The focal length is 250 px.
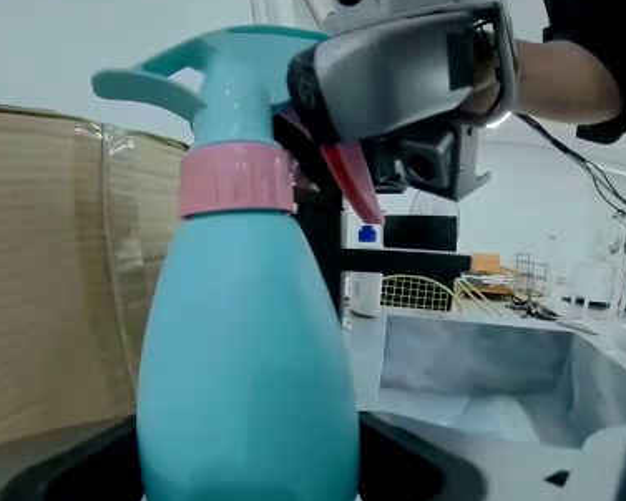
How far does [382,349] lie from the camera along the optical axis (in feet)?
1.005

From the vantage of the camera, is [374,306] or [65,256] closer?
[65,256]

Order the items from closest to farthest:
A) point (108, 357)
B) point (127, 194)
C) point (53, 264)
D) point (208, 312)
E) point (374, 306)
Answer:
point (208, 312) → point (53, 264) → point (108, 357) → point (127, 194) → point (374, 306)

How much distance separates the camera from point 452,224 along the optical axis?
1330 millimetres

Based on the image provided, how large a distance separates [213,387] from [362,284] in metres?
0.396

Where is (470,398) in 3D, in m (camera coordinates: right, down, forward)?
(0.292, 0.244, 0.380)

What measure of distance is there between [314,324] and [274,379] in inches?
0.78

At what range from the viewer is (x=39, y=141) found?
0.081 meters

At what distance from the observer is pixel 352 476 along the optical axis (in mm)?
67

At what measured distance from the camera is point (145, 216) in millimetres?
152

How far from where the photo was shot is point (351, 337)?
1.109 feet

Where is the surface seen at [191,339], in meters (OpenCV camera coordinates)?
(-0.032, 0.024, 0.060)

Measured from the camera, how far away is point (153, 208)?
6.26 inches

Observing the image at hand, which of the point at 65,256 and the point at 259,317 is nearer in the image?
the point at 259,317

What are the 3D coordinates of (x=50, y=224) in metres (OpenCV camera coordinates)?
(-0.135, -0.020, 0.088)

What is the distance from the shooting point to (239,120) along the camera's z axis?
81 millimetres

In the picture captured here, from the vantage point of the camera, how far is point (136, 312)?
141 mm

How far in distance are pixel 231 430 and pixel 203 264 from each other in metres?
0.048

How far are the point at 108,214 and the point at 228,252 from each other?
0.119 m

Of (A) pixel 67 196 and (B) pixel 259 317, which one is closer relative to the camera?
(B) pixel 259 317

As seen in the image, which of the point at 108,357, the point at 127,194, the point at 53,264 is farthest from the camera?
the point at 127,194

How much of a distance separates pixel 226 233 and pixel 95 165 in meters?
0.125

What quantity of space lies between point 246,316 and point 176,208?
0.158 m
